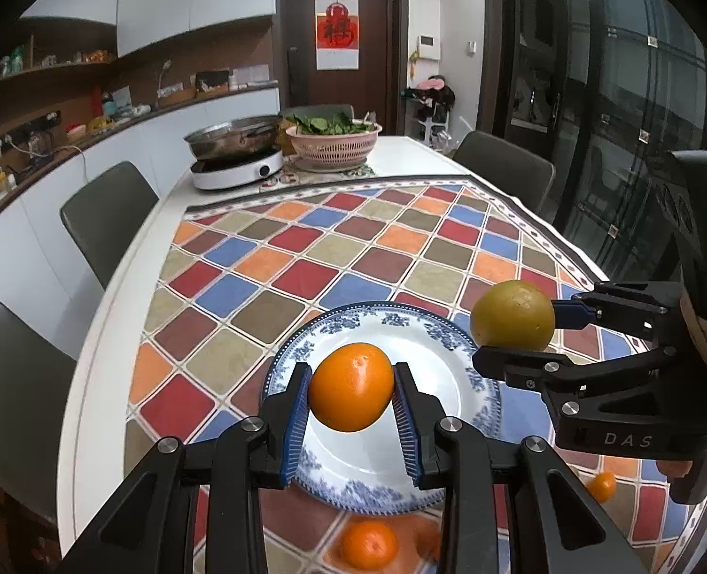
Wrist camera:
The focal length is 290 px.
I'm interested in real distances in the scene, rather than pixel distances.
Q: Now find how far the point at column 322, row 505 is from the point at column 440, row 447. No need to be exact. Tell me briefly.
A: I get 0.17 meters.
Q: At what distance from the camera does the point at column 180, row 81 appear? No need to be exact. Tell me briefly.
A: Looks like 1.30 meters.
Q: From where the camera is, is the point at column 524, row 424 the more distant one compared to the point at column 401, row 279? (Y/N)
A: N
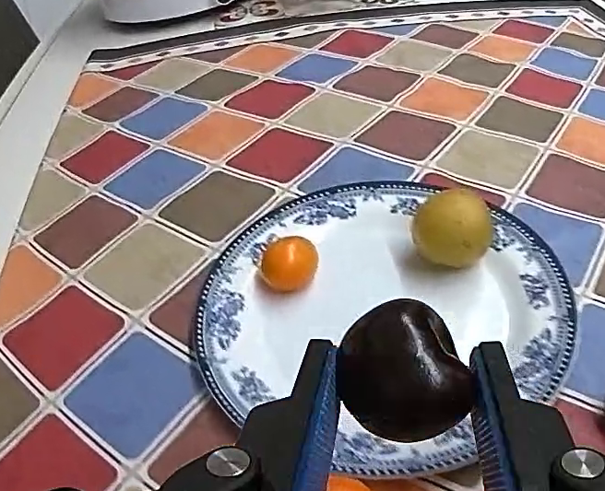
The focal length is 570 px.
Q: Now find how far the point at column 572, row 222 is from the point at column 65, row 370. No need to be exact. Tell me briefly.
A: I get 0.35 meters.
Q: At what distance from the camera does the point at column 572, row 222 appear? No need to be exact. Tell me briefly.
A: Looks like 0.36 meters.
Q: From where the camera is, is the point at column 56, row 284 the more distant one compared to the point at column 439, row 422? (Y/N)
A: Y
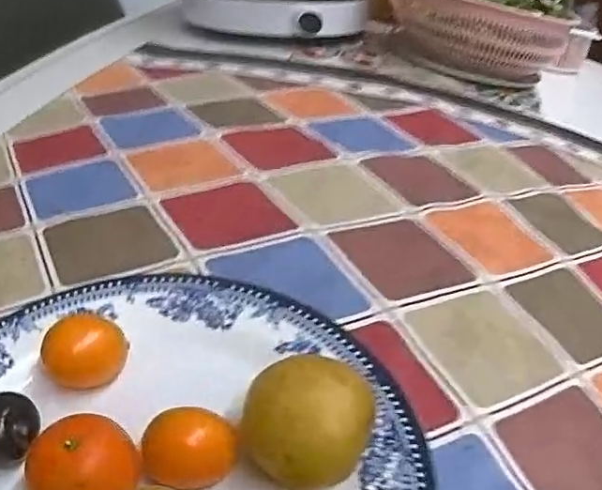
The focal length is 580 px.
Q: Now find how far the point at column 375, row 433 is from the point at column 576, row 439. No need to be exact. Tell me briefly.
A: I get 0.11 meters.
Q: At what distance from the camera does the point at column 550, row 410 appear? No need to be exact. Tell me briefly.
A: Looks like 0.25 meters.
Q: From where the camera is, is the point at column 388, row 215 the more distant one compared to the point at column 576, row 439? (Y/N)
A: Y
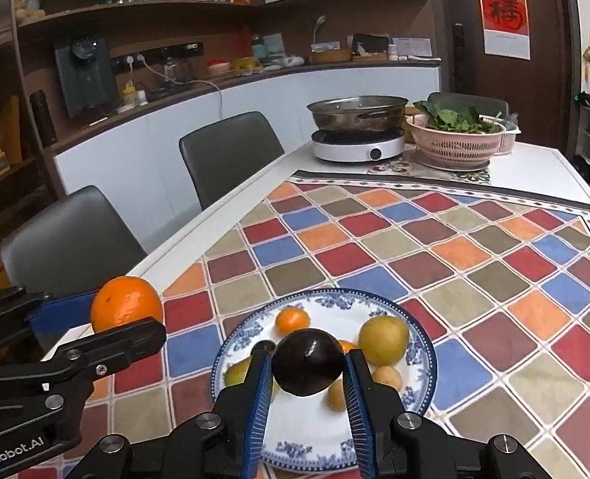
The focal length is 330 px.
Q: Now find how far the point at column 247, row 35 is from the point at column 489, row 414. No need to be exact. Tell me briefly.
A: I get 2.52 meters.
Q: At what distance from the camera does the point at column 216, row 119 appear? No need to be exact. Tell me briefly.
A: Looks like 1.35 meters.
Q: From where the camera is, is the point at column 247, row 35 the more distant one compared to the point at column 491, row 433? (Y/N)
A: Y
